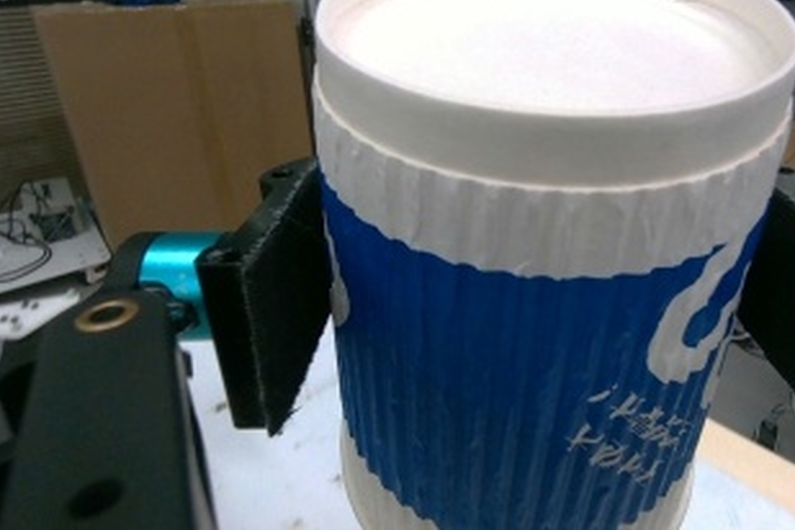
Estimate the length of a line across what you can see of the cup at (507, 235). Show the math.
Real span ≈ 6.0 cm
Edges: (328, 235), (757, 235)
Span in pixels = 757 − 328 = 429 px
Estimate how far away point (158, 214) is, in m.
1.917
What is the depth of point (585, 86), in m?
0.068
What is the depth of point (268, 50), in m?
1.970
